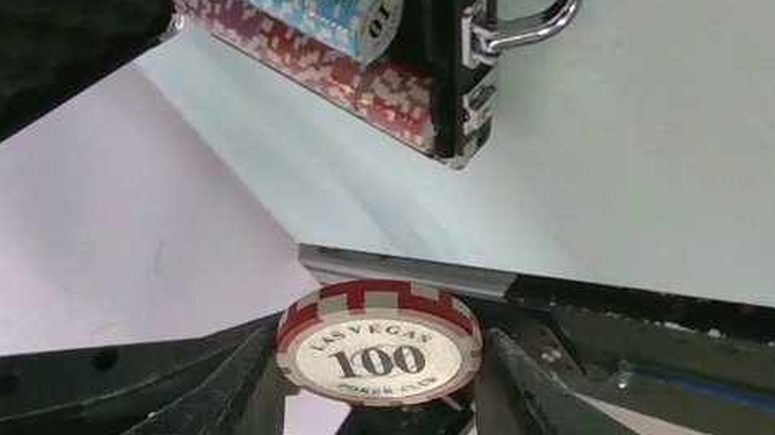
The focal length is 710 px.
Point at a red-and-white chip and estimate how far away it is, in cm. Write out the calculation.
Position in the image: (376, 335)
Opposite edges: (278, 342), (481, 342)
Size in the image = 481 - 278 = 203 px
Actual size: about 3.8 cm
Depth = focal length * actual size / size in the image = 710 * 3.8 / 203 = 13.3 cm
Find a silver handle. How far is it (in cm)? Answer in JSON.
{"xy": [493, 36], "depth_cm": 27.8}
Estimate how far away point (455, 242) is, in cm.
52.6
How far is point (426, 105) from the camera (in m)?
0.33
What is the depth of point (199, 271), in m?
0.78
